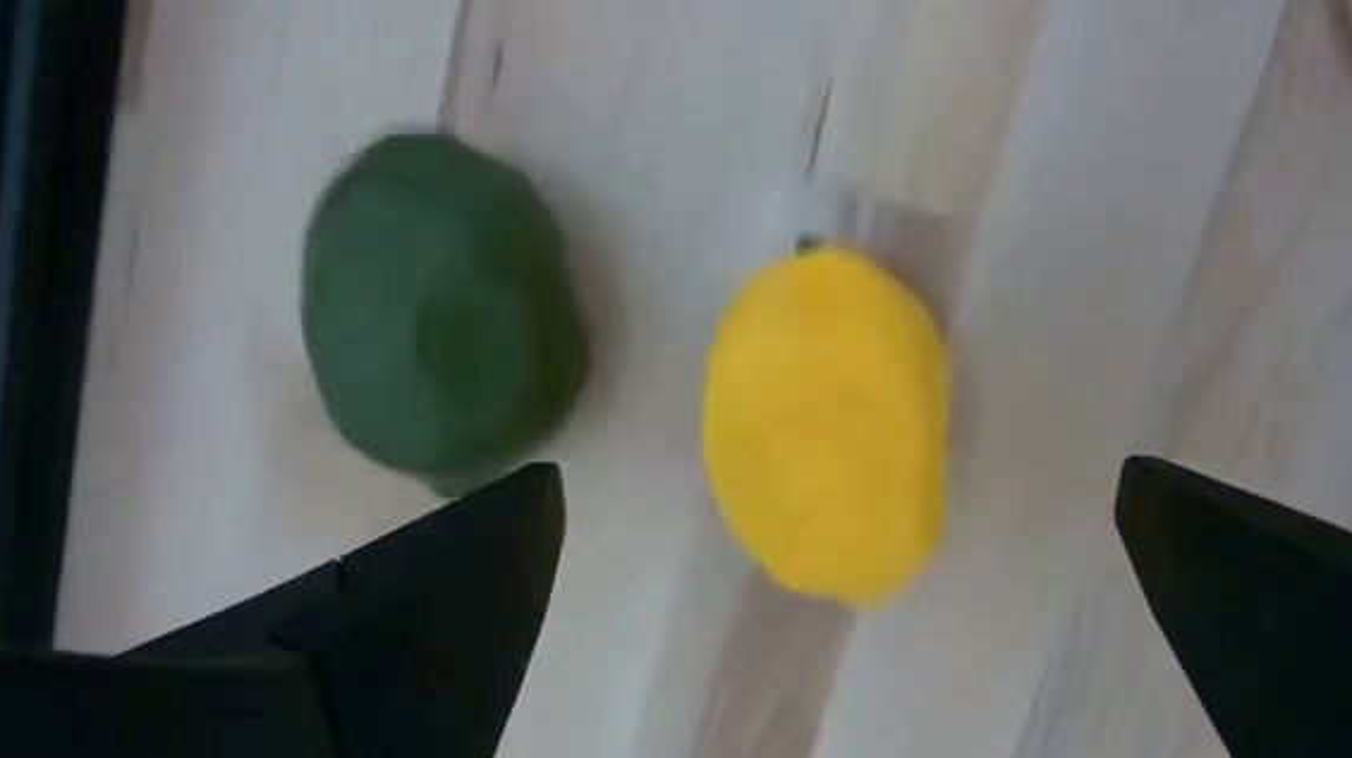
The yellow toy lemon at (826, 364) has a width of 43mm.
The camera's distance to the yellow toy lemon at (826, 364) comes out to 134mm.
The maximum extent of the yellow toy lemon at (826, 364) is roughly 63mm.
